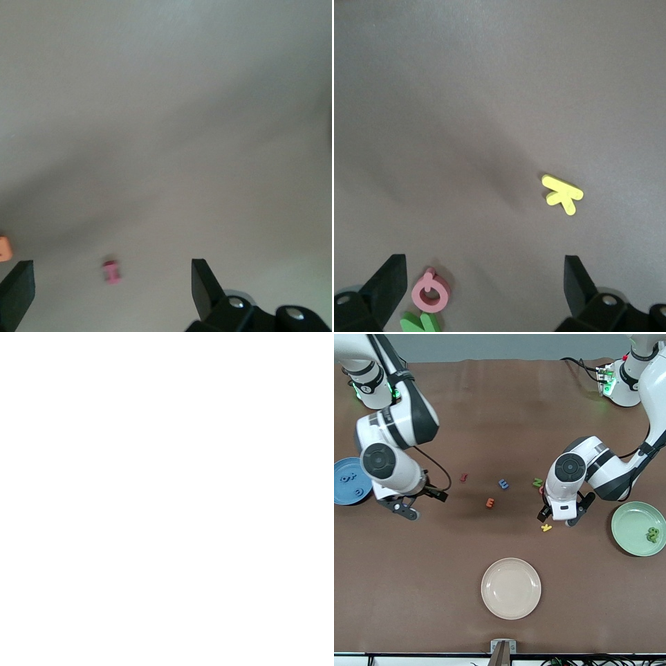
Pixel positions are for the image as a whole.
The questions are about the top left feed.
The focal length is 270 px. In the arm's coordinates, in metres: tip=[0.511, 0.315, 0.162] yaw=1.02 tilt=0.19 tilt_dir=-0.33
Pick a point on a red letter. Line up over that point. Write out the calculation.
Red letter: at (111, 271)
Going straight down, the gripper lands at: (113, 175)
Error right in the image ≈ -0.007 m
Error up in the image ≈ -0.132 m
Image right, in the arm's axes = (cos(yaw), sin(yaw)) = (cos(1.02), sin(1.02)) = (0.523, 0.852)
Image up, in the arm's axes = (-sin(yaw), cos(yaw)) = (-0.852, 0.523)
Move = error right × image right + error up × image up = -0.007 × (0.523, 0.852) + (-0.132) × (-0.852, 0.523) = (0.109, -0.075) m
Target = tip + move = (0.511, 0.315) + (0.109, -0.075) = (0.620, 0.240) m
Distance to move = √(0.109² + (-0.075)²) = 0.132 m
Already lined up (within 0.02 m)? 0.132 ≥ 0.02, so no
